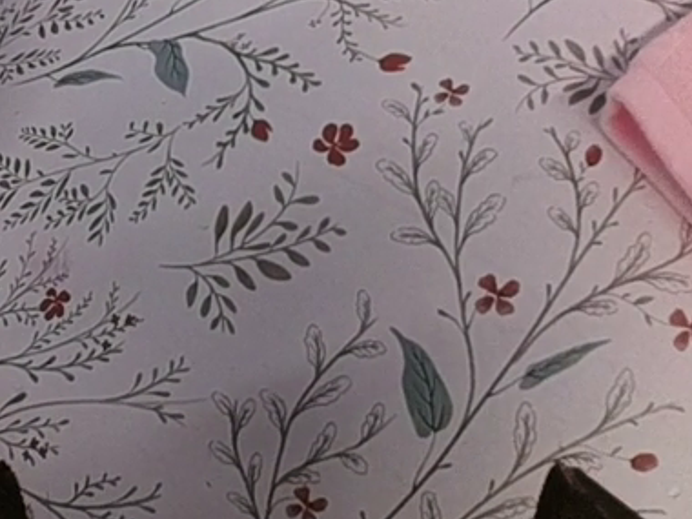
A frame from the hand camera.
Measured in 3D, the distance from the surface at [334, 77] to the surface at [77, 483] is 18 cm.
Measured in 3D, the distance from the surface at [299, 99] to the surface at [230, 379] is 11 cm.
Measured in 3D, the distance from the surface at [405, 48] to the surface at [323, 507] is 16 cm.
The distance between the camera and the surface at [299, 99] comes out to 23 cm.
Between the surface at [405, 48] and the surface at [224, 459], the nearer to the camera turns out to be the surface at [224, 459].
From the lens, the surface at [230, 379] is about 20 cm away.
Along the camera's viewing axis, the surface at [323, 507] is 18 cm out.
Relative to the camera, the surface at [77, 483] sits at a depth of 20 cm.
